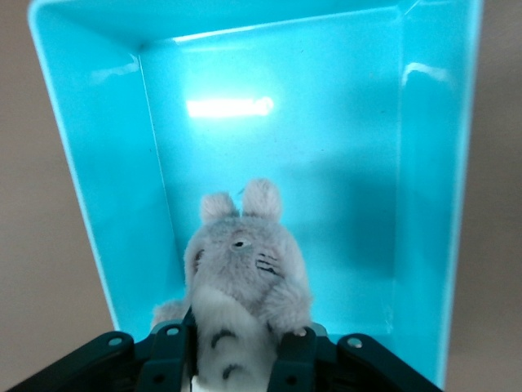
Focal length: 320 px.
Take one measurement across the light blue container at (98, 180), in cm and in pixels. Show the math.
True size ≈ 24.6 cm
Edges: (66, 155), (463, 194)
Apparent size = √((463 - 66)² + (194 - 155)²) = 399 px
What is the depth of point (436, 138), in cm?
19.8
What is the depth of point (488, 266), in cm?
28.4
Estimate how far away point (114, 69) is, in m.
0.246
